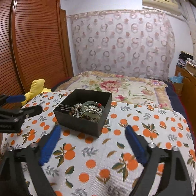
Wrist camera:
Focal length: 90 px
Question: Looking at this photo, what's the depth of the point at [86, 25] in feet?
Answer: 5.3 feet.

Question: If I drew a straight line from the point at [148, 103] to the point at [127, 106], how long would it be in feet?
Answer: 1.4 feet.

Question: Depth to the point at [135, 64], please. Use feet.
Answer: 5.9 feet.

